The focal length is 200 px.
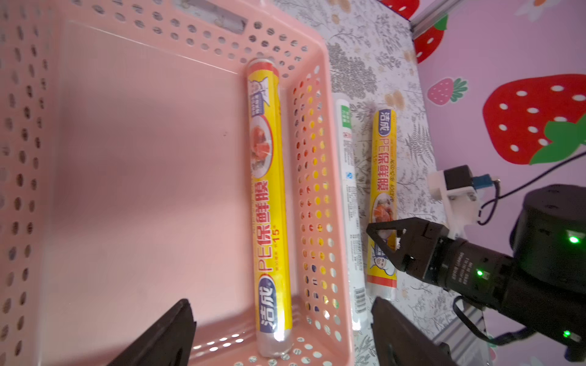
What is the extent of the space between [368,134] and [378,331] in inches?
13.79

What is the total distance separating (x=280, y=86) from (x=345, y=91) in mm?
143

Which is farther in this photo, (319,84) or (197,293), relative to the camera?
(319,84)

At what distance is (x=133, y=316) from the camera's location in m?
0.179

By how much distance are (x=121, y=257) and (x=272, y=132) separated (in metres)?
0.181

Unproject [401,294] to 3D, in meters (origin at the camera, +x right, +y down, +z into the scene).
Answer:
(0.205, 0.175, 0.363)

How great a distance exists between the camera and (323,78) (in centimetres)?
23.3

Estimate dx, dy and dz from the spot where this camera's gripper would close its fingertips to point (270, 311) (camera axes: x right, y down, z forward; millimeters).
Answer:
(-16, 65, 113)

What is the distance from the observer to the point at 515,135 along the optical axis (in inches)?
17.82

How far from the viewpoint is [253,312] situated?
0.231 m

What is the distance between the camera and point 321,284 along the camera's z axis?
0.770 feet

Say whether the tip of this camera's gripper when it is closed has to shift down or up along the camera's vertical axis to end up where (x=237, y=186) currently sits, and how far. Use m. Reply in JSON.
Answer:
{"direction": "up", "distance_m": 0.053}

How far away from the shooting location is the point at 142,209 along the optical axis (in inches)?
7.57

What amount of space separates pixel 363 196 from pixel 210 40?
11.66 inches

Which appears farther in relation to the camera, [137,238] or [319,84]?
[319,84]

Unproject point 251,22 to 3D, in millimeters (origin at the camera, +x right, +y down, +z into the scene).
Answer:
(-34, -156, 204)

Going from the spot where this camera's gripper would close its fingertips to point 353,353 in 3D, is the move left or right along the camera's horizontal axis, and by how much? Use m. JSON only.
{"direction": "right", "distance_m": 0.066}

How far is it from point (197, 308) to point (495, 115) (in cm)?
69.4

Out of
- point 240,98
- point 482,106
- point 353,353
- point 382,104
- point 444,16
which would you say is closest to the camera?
point 353,353

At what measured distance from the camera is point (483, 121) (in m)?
0.494

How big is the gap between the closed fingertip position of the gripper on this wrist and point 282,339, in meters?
0.143

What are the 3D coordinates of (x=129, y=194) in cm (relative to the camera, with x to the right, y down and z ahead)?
(-14.4, 0.4, 18.9)

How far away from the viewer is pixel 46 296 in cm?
15.4

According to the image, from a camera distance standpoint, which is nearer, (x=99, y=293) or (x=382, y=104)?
(x=99, y=293)

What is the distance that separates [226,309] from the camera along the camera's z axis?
0.713ft

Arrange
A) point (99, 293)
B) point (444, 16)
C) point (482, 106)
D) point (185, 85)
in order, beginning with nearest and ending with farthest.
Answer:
point (99, 293) < point (185, 85) < point (482, 106) < point (444, 16)

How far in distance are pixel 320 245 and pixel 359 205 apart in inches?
5.30
